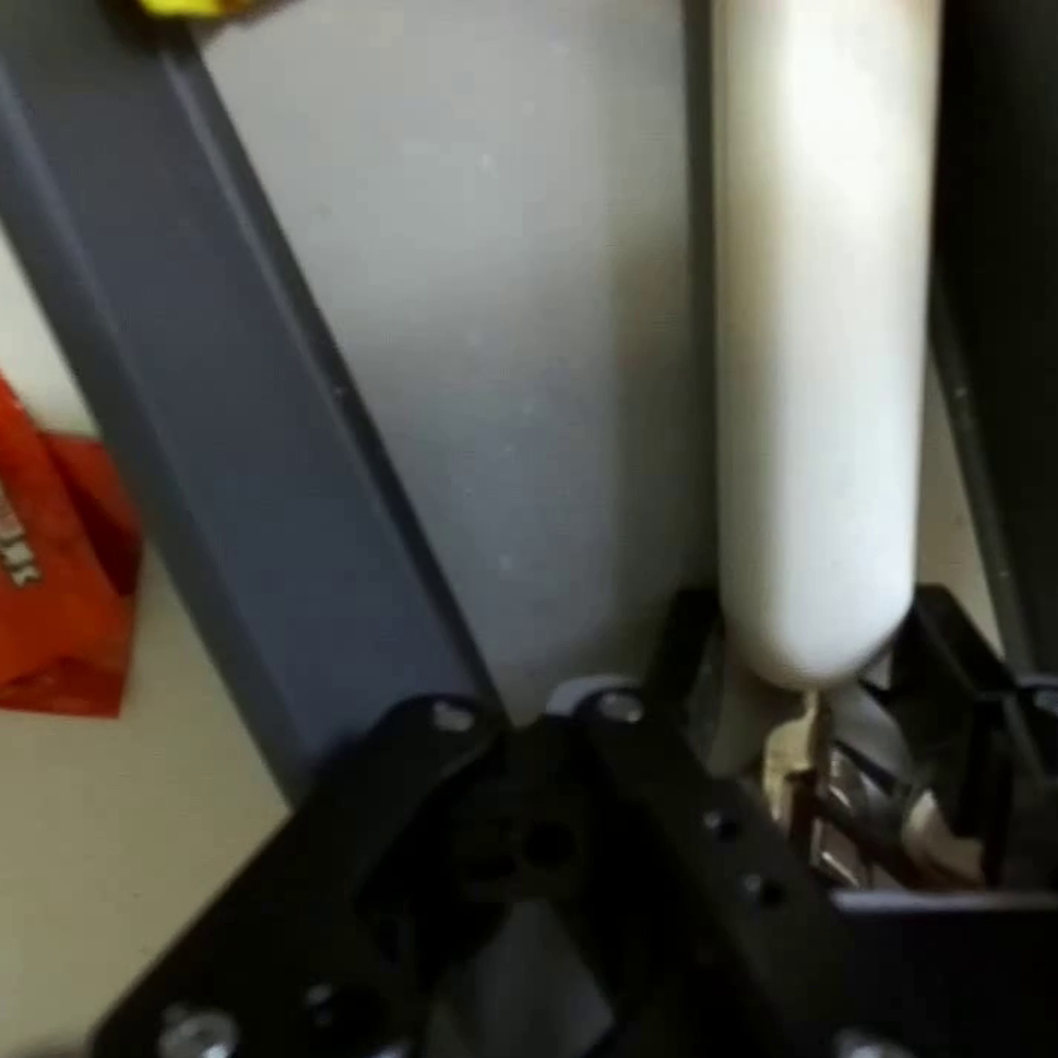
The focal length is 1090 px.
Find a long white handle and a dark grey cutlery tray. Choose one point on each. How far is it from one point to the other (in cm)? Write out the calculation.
Long white handle: pixel (822, 342), depth: about 14.0 cm
Dark grey cutlery tray: pixel (238, 370), depth: about 12.9 cm
Gap in the image plane: about 7.2 cm
Depth gap = 14.0 - 12.9 = 1.1 cm
Total distance = sqrt(gap in the image plane^2 + depth gap^2) = sqrt(7.2^2 + 1.1^2) = 7.3 cm
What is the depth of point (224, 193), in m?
0.136
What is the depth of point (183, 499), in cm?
11.2
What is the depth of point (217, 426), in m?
0.121
